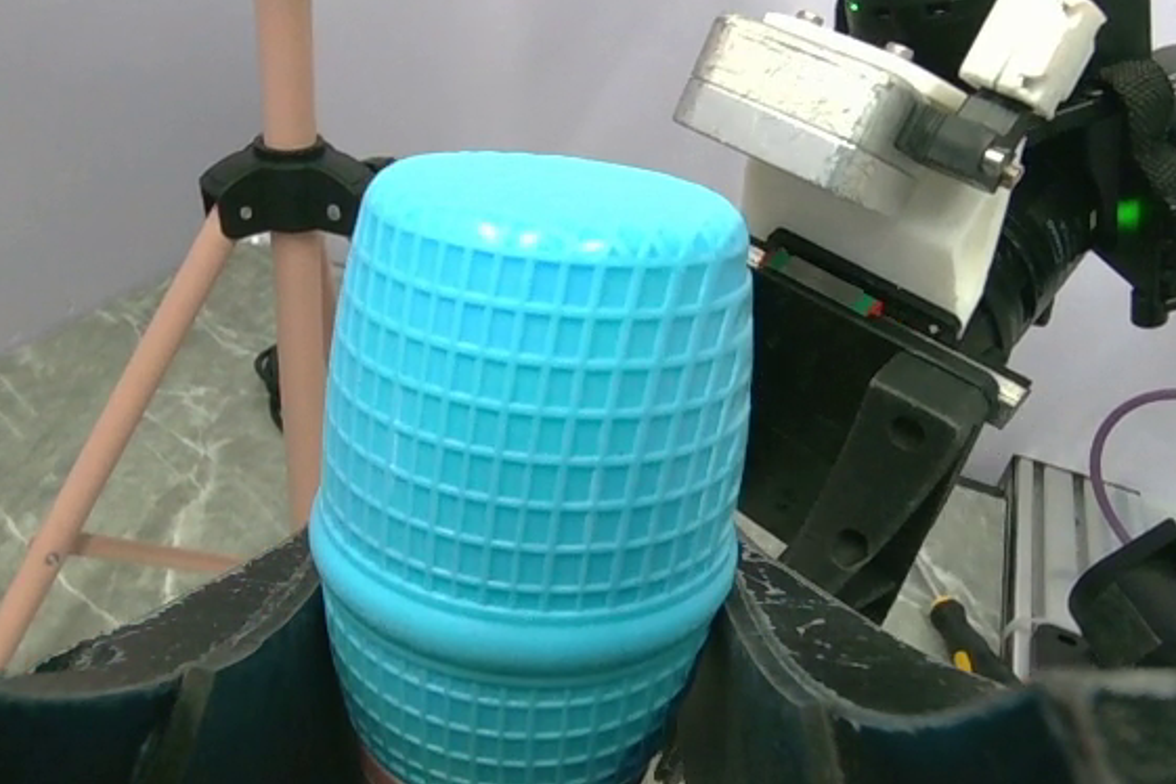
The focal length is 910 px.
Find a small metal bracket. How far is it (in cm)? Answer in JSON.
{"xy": [279, 191], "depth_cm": 33.0}
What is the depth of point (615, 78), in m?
0.690
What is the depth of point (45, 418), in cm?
60.6
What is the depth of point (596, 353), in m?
0.074
